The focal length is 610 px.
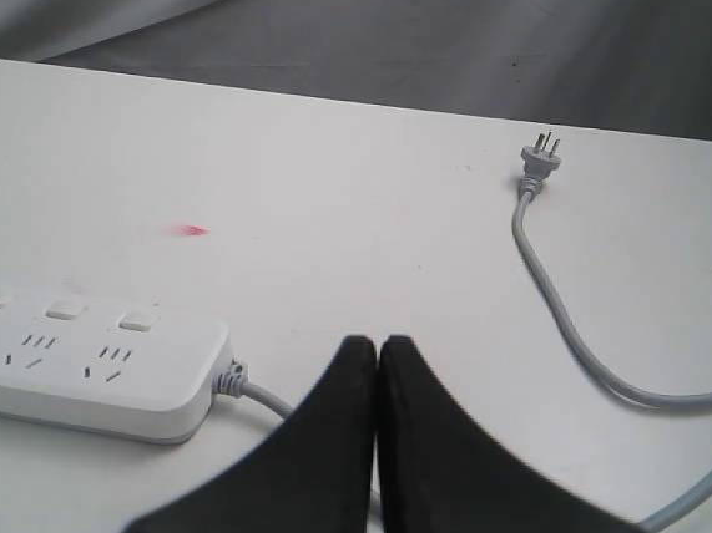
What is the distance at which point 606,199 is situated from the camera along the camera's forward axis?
528 mm

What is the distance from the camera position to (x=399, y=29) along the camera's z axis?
3.715ft

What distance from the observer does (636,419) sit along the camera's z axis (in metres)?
0.337

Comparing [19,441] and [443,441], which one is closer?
[443,441]

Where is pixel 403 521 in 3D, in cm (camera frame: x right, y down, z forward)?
(0.5, 2.7, 6.6)

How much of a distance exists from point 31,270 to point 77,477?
176 mm

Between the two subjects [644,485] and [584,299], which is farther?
[584,299]

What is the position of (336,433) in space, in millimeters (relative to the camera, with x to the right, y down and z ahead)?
(-3, 22, 81)

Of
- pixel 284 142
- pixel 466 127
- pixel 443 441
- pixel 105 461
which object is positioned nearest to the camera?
pixel 443 441

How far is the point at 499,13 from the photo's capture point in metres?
1.099

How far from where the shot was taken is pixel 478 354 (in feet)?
1.215

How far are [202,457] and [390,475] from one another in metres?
0.238

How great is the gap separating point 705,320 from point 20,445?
0.406 m

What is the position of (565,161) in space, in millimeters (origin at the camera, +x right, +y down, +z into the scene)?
(201, -101, 584)

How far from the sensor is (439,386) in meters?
0.097

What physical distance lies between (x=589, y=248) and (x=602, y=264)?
20mm

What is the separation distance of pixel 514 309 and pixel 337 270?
123mm

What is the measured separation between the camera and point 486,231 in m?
0.479

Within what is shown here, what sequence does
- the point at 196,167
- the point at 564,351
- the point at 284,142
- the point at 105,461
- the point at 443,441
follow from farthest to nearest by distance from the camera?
1. the point at 284,142
2. the point at 196,167
3. the point at 564,351
4. the point at 105,461
5. the point at 443,441

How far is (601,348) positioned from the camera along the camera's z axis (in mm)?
379

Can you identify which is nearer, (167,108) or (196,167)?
(196,167)

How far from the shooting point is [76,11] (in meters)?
1.172

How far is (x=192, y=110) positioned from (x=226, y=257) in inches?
10.55
